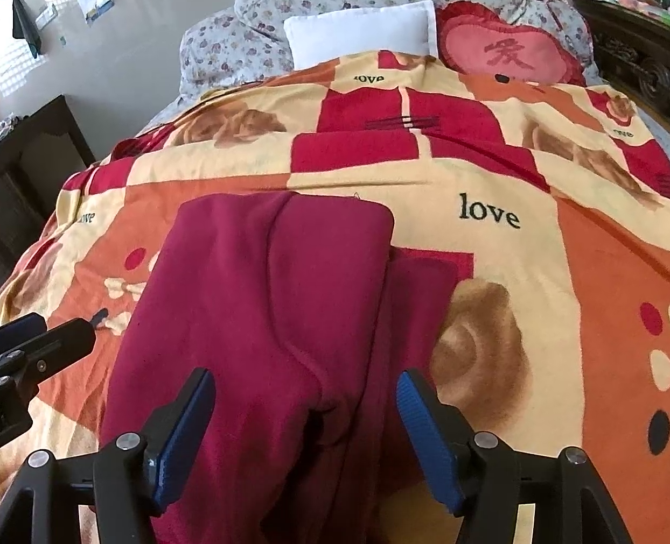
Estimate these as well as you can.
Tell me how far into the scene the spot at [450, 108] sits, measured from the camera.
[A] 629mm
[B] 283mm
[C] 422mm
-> C
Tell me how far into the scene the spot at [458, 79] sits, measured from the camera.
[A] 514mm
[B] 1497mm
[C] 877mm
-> A
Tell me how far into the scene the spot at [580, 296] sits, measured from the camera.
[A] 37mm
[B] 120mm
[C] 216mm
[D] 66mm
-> C
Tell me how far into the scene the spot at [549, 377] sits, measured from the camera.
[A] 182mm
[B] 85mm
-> A
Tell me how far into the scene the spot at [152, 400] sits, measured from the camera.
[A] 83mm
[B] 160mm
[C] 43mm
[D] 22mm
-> B
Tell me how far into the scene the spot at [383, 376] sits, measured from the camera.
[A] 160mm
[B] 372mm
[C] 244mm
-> A
